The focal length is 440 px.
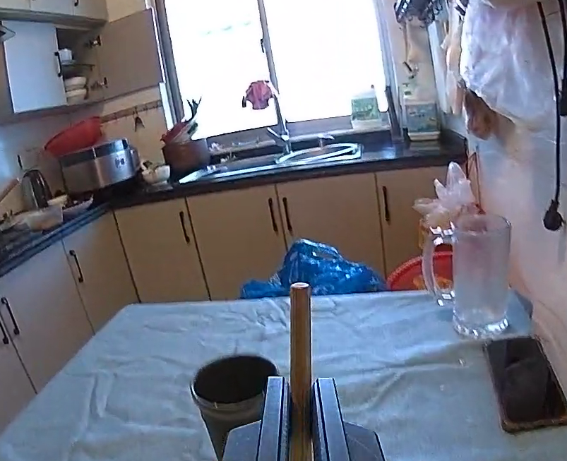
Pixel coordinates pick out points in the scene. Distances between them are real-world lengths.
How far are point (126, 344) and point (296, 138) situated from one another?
5.356 ft

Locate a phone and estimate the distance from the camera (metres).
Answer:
(527, 383), 0.412 metres

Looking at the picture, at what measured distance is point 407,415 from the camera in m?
0.422

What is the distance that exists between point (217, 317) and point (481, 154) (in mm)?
970

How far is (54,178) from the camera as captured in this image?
2.047 m

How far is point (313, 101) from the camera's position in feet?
7.000

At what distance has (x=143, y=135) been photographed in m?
2.221

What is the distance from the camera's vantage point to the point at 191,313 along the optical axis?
74.0 centimetres

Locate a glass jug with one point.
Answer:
(478,277)

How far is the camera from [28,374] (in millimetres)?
1178

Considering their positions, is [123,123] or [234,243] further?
[123,123]

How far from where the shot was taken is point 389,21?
185.7cm

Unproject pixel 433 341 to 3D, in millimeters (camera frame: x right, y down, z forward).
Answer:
(204, 147, 547)

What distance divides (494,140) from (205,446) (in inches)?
40.97

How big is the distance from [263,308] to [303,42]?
1.732m

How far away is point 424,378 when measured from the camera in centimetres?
47.6

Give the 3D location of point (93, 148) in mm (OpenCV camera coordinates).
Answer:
(-800, -361, 1695)

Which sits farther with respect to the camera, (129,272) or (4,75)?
(129,272)

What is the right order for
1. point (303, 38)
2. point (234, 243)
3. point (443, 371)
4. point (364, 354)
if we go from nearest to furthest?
point (443, 371)
point (364, 354)
point (234, 243)
point (303, 38)

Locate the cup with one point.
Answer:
(231, 390)
